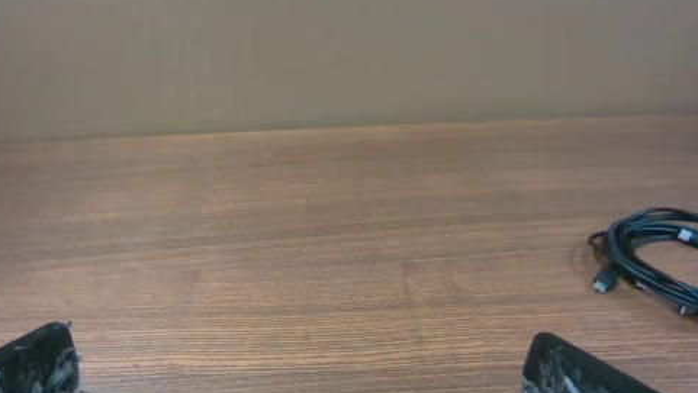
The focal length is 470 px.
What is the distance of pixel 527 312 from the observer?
0.34 meters

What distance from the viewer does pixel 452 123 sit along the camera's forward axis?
2.069ft

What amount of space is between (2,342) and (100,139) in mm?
353

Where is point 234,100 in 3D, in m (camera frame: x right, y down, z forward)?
(-0.152, -0.126, 0.608)

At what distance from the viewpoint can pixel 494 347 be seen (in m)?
0.32

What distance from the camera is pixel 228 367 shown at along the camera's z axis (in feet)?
0.98

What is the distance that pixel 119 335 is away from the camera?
0.32 m

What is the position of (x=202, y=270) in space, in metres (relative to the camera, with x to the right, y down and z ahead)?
(-0.120, 0.060, 0.377)

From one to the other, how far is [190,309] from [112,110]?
38.0 cm

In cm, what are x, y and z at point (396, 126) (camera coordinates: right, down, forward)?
(6.1, -9.1, 62.3)

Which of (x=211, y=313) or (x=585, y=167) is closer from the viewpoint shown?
(x=211, y=313)

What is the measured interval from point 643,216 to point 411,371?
0.863 ft

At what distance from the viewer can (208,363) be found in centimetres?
29.9

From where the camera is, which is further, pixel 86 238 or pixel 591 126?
pixel 591 126

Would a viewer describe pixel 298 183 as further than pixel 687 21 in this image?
No

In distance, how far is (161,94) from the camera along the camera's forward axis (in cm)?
59.4

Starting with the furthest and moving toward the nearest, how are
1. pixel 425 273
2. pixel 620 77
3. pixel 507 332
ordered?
pixel 620 77 > pixel 425 273 > pixel 507 332

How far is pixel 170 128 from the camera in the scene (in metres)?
0.62

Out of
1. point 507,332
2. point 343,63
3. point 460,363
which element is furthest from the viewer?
point 343,63

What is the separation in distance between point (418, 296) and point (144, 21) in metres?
0.46

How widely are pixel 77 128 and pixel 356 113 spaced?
1.239ft

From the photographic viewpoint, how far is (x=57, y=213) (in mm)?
445

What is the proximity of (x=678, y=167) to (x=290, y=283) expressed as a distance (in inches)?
17.18
